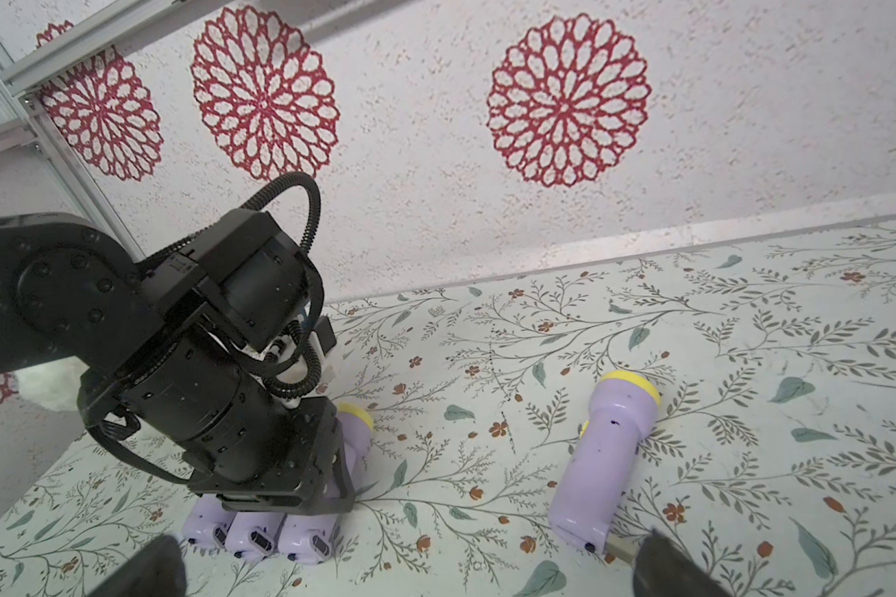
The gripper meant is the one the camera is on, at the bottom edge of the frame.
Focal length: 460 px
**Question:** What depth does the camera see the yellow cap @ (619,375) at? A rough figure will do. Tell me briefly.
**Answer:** Somewhere near 347 mm.

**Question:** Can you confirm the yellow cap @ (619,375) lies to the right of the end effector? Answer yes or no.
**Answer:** yes

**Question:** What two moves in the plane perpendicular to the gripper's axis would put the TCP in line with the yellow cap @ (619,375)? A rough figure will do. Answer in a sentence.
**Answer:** It's 155 mm to the right and 113 mm down.

